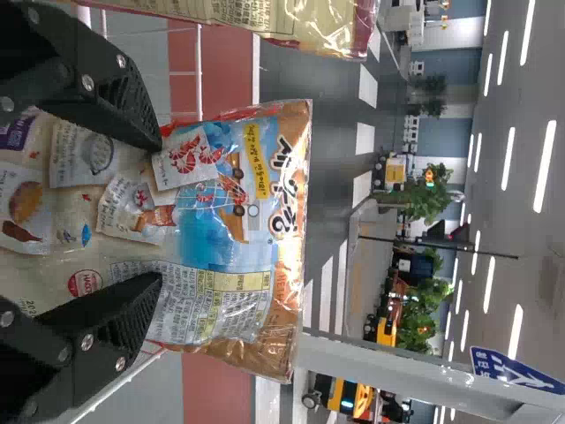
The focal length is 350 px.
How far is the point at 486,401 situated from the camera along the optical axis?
7.26 inches

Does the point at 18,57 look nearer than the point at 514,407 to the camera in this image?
Yes

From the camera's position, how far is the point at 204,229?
0.139 metres

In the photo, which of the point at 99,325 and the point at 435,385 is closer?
the point at 99,325

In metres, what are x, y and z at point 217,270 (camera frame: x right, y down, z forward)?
(-0.028, 0.024, 0.140)

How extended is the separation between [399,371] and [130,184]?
17.4cm

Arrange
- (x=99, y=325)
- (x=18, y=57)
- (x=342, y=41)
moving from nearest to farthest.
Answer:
1. (x=18, y=57)
2. (x=99, y=325)
3. (x=342, y=41)

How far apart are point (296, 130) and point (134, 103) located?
2.66 inches

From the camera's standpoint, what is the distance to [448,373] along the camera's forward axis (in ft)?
0.643

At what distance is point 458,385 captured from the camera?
188mm

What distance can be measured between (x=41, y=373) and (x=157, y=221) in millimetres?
62

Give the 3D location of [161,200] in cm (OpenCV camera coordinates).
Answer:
(-5.0, -0.4, 14.0)

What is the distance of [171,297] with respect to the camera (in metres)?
0.142

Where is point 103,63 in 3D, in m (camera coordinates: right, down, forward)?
(-0.059, -0.047, 0.111)

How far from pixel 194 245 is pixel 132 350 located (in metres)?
0.046

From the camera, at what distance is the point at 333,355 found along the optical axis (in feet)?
0.683

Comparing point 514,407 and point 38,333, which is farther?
point 514,407

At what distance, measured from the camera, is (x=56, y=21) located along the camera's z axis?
0.089 m

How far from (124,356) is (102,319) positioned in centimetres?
1.9

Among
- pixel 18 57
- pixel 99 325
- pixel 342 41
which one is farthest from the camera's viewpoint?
pixel 342 41

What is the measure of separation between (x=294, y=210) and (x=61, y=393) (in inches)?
3.94

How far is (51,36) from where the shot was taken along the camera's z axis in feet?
0.289

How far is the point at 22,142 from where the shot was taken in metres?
0.148
